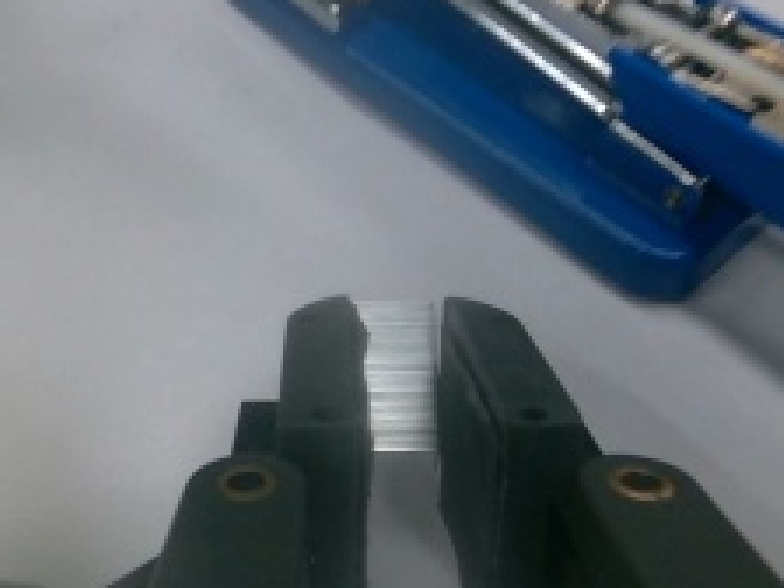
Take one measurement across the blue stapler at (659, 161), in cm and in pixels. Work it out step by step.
Real size ≈ 4.9 cm
Endpoints: (602, 275), (737, 6)
Size in the image = sqrt((737 - 602)^2 + (275 - 6)^2) = 301 px
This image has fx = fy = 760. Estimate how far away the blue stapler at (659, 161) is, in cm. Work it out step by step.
Distance = focal length * real size / size in the image = 760 * 4.9 / 301 = 12.4 cm
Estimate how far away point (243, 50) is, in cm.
17.5
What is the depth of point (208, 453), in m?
0.123
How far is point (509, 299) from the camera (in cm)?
13.6
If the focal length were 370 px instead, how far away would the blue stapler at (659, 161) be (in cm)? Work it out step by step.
Distance = focal length * real size / size in the image = 370 * 4.9 / 301 = 6.0 cm
